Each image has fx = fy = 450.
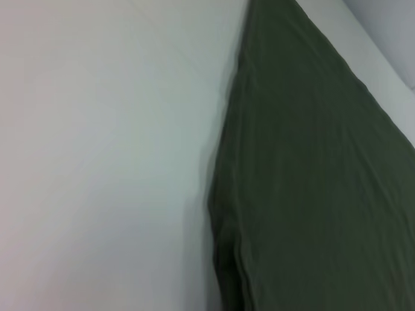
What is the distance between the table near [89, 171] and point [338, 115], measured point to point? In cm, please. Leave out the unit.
35.7
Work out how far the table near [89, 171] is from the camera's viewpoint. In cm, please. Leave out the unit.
20.9
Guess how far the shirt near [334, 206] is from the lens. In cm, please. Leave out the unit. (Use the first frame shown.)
38.5
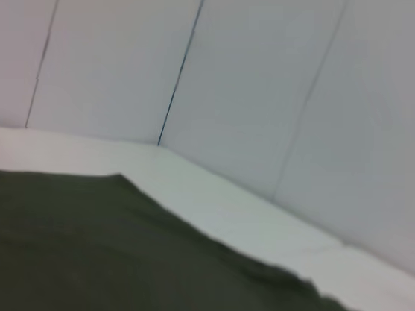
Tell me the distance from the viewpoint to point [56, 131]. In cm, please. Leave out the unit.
96.3
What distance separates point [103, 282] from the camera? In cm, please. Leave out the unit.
43.2
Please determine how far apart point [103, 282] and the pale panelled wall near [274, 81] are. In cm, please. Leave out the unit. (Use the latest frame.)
66.8
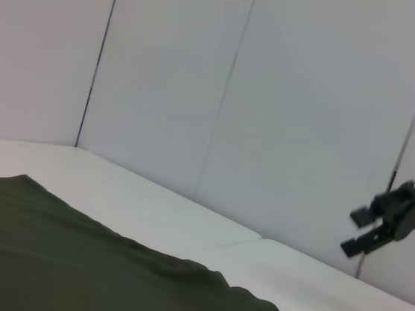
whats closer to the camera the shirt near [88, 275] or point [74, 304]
point [74, 304]
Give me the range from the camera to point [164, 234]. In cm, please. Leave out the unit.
67.9
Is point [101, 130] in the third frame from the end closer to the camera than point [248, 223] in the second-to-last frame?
yes
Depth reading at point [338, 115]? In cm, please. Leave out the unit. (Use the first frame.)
50.2
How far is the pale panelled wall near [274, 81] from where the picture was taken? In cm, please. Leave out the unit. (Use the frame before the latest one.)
98.6
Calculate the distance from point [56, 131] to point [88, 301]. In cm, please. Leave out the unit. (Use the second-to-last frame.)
63.3
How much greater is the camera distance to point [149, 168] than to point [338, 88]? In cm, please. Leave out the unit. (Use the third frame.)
22.6
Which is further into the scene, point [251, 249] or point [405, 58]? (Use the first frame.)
point [405, 58]
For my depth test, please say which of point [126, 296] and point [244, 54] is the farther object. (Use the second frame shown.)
point [244, 54]
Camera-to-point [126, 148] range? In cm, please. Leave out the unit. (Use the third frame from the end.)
23.4
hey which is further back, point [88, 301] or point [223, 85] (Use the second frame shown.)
point [223, 85]
